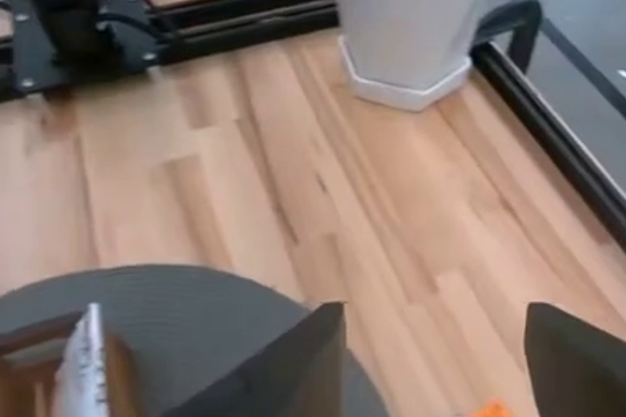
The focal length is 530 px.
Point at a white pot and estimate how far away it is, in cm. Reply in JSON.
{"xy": [407, 12], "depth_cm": 41.6}
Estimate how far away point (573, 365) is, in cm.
8.4
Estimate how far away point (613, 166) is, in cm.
162.9
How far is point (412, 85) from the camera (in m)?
0.488
